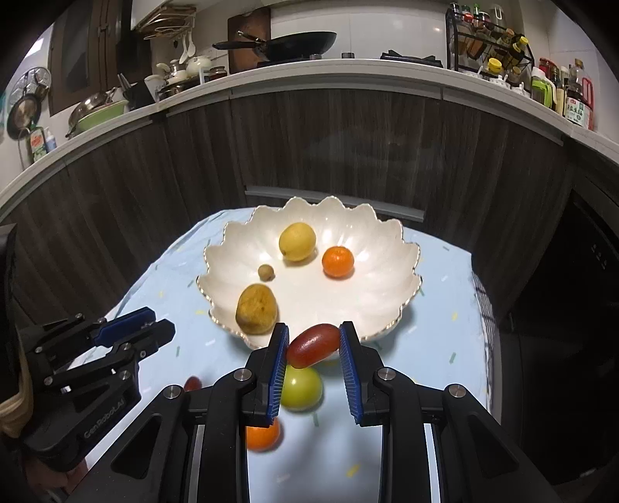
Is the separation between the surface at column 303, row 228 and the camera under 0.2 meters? no
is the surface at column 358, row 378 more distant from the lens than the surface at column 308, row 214 no
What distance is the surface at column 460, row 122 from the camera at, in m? 0.397 meters
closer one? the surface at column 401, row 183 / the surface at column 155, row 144 the surface at column 401, row 183
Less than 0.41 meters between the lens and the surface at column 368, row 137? no
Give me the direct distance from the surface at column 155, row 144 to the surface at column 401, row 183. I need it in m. 0.900 meters
